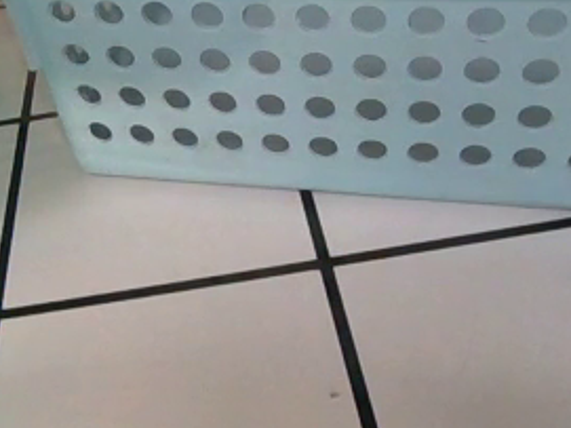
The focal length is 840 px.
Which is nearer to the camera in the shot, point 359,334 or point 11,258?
point 359,334

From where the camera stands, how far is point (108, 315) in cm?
24.4

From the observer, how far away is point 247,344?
23.4 centimetres

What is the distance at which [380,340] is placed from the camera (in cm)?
23.1

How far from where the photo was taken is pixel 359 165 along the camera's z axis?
259 mm

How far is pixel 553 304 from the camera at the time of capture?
23.6 centimetres

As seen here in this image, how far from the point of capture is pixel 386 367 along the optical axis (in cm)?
22.5

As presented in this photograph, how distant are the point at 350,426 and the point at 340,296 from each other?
1.64 inches

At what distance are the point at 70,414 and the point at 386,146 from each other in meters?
0.117

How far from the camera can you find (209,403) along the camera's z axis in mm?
220

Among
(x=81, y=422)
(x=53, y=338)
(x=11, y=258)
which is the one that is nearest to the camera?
(x=81, y=422)

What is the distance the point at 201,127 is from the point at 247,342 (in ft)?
0.224

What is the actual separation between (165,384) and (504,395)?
8.6cm

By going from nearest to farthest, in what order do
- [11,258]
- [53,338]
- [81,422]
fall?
[81,422]
[53,338]
[11,258]

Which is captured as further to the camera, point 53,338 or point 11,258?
point 11,258

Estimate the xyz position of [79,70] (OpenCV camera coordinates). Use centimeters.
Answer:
(-6.3, -4.4, 24.8)

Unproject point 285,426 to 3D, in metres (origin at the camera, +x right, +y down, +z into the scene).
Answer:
(0.000, 0.052, 0.215)

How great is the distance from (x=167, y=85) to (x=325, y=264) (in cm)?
7.1

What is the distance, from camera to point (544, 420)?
0.212 metres

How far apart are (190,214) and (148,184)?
22 millimetres

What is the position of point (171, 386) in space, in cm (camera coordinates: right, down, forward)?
(-3.0, 4.5, 22.5)

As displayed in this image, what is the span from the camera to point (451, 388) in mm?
219

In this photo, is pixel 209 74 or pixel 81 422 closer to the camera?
pixel 81 422
